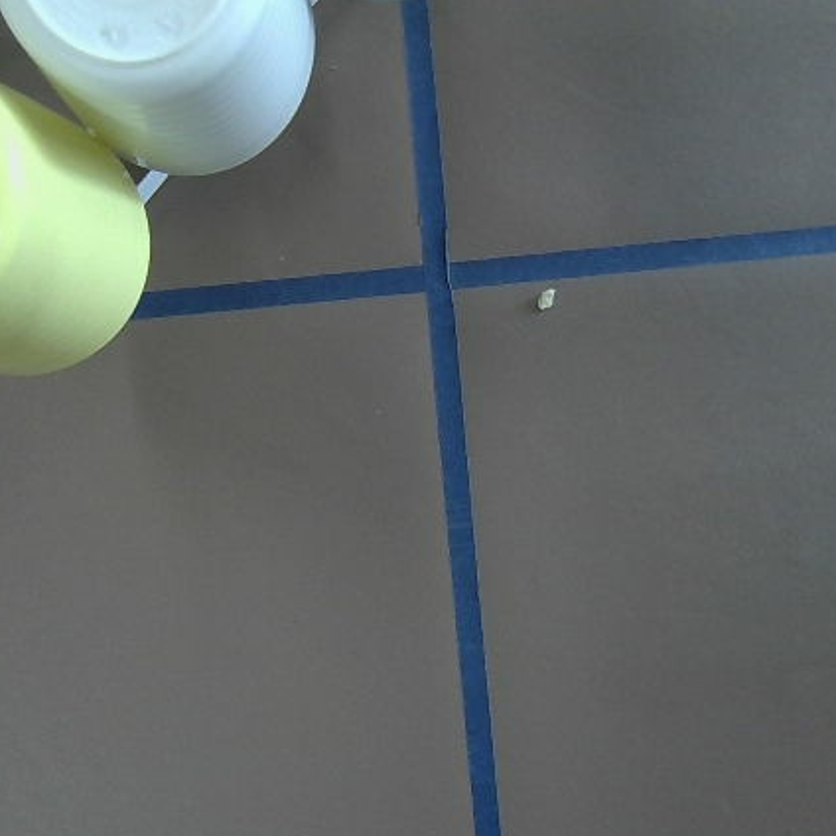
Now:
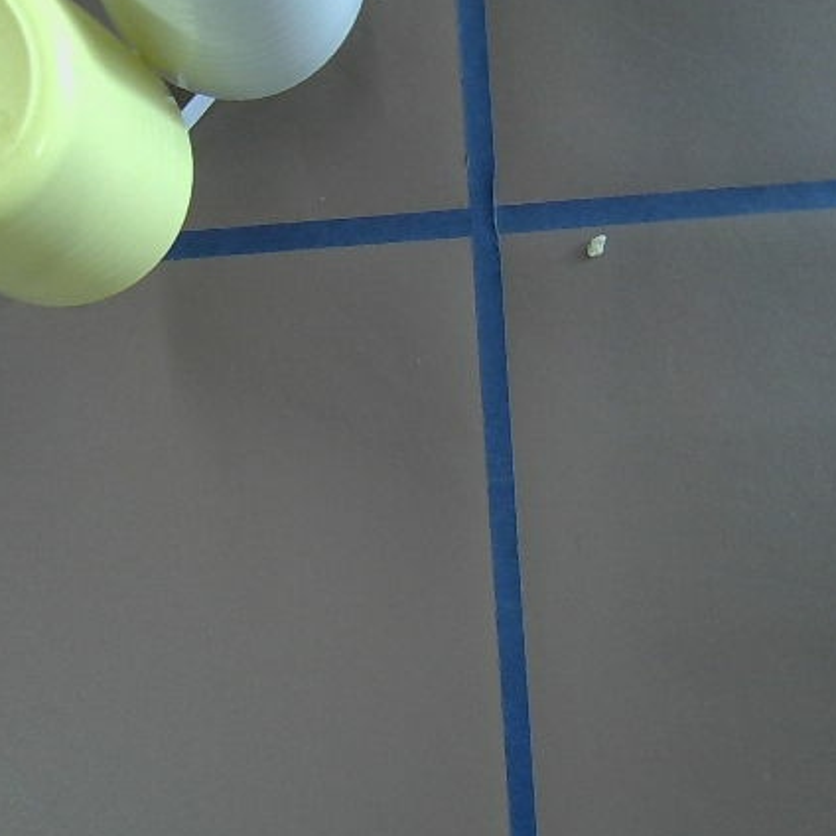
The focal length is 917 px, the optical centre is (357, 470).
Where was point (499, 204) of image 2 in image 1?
[452, 260]
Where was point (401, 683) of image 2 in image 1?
[368, 725]
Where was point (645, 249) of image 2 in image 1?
[594, 301]
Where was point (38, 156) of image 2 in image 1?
out of view
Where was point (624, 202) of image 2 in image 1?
[572, 256]
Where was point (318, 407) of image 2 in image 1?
[282, 458]
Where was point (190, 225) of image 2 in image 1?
[154, 288]
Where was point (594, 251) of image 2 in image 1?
[544, 304]
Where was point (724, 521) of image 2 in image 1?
[677, 561]
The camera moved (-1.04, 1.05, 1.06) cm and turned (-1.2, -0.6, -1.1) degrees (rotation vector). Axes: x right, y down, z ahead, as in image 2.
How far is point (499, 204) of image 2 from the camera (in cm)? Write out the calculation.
Same point in image 1: (452, 260)
Lens distortion: small
Corrected for the turn = (452, 260) rotated by (1.2, 0.6, 1.1) degrees = (466, 241)
Disparity in y = 241 − 204 = 37 px
Pixels from centre = 241 − 470 = -229 px
Depth = (focal length × move down − pixels from centre × move ahead) ÷ disparity = (917 × 1.05 − (-229) × 1.06) ÷ 37 = (962.85 − (-242.74)) ÷ 37 = 1205.59 ÷ 37 = 32.6 cm
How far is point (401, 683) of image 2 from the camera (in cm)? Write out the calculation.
Same point in image 1: (368, 725)
Lens distortion: small
Corrected for the turn = (368, 725) rotated by (1.2, 0.6, 1.1) degrees = (373, 705)
Disparity in x = 373 − 401 = -28 px
Pixels from centre = 373 − 357 = 16 px
Depth = (focal length × move right − pixels from centre × move ahead) ÷ disparity = (917 × (-1.04) − 16 × 1.06) ÷ (-28) = (-953.68 − 16.96) ÷ (-28) = -970.64 ÷ (-28) = 34.7 cm
